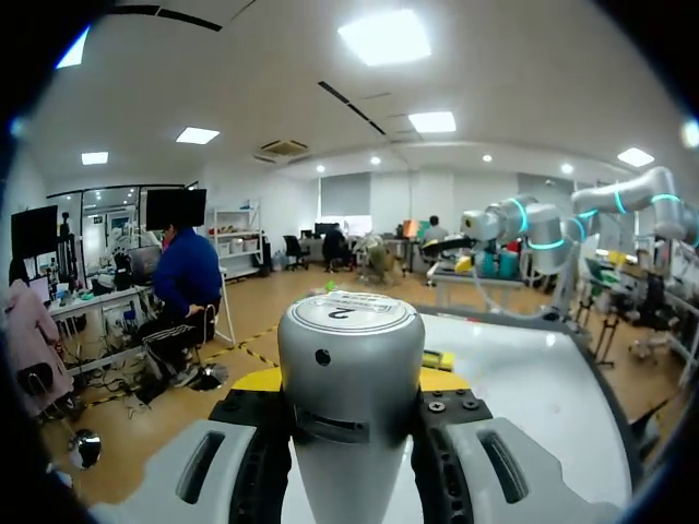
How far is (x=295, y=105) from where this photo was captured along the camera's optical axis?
2.26 meters

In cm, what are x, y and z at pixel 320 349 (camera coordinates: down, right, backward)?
(2.4, -1.0, -6.5)

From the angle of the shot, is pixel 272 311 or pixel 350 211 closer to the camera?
pixel 272 311

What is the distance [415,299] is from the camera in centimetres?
334.0

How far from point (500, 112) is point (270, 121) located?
10.261ft

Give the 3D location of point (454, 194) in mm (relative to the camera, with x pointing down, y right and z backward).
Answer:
(-1646, 2172, -4528)

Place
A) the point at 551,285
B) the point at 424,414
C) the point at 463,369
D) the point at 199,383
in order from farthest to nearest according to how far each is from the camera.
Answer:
the point at 551,285
the point at 199,383
the point at 463,369
the point at 424,414

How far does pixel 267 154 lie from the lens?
156.60 inches

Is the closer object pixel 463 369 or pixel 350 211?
pixel 463 369

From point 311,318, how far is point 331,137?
407.3 cm

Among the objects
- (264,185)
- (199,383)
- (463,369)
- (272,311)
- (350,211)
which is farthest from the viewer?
(350,211)

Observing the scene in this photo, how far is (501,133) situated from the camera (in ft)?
8.45

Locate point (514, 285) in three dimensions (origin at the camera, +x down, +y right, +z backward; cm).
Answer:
(10.2, 108.0, -129.5)

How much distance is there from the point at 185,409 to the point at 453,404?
1.68 metres

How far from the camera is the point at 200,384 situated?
123.3 cm

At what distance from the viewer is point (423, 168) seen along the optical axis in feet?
15.50

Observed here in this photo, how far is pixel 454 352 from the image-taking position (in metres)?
0.51

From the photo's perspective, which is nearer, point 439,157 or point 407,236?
point 439,157

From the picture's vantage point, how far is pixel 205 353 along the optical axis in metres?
1.69

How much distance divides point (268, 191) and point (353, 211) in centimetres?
213.3

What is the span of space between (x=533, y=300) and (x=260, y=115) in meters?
4.88

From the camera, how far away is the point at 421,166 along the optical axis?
471.0cm

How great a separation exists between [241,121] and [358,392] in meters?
3.57
